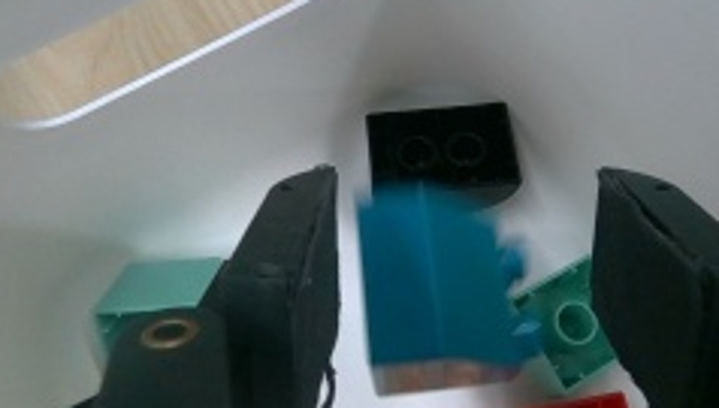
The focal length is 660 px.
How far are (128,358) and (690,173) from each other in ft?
0.435

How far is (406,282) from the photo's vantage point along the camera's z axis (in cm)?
14.0

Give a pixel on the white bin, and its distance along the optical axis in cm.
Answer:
[705, 7], 11.7 cm

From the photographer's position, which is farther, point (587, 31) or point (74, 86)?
point (74, 86)

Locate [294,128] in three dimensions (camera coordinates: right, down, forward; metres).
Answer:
(-0.020, -0.024, 0.212)

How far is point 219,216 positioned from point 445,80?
3.48 inches

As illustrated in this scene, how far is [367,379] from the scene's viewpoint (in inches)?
8.45

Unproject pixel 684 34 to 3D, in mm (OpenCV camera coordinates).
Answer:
(65, -34, 125)

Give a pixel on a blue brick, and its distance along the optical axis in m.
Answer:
(436,297), 0.137 m

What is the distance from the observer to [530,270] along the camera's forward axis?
22.0cm

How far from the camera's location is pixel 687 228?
3.04 inches

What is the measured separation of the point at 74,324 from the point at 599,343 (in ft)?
0.535

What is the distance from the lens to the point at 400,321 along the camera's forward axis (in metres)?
0.138

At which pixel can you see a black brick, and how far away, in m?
(445, 146), 0.211 m

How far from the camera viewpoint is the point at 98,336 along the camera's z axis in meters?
0.216

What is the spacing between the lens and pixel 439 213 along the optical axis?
0.145 meters

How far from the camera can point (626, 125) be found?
6.38 inches

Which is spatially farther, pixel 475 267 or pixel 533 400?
pixel 533 400

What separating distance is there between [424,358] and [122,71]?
18.7 cm

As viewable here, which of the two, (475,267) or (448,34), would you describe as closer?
(475,267)
